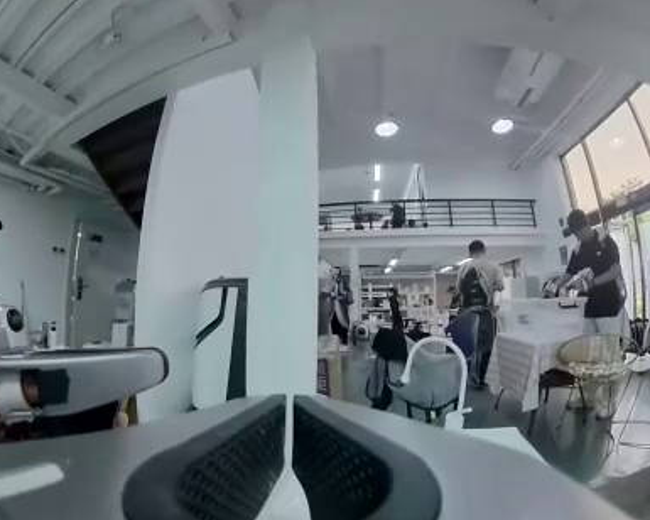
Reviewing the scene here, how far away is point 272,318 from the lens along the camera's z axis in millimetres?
833

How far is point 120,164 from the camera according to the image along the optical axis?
207.4 centimetres

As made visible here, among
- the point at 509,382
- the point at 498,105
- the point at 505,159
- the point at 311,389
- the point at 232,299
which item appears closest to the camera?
the point at 311,389

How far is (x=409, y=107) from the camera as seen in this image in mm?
5690

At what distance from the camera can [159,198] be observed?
1299 mm

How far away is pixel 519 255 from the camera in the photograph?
21.592ft

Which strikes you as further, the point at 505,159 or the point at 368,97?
the point at 505,159

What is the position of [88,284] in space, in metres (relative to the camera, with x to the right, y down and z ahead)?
(-3.520, 0.335, 2.873)

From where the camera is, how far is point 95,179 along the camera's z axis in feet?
8.088

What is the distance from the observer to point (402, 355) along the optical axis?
136.8 centimetres

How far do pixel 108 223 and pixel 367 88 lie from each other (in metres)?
5.925

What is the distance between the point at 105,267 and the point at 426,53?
702.6cm

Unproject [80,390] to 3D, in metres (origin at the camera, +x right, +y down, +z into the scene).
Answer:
(-0.125, 0.068, 0.087)

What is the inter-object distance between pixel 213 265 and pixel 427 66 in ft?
18.905

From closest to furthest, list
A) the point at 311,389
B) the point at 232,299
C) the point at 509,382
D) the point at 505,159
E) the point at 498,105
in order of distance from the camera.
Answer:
the point at 311,389 → the point at 232,299 → the point at 509,382 → the point at 498,105 → the point at 505,159

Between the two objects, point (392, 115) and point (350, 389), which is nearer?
point (350, 389)

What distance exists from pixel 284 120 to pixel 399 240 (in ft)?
18.980

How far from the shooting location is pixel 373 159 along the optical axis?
7.164m

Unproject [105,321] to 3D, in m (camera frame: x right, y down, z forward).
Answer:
(-3.430, 0.954, 3.086)

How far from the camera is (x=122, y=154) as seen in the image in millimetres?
1984

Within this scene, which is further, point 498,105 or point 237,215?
point 498,105

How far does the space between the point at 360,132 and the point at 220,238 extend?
228.04 inches

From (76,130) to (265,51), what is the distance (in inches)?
76.19
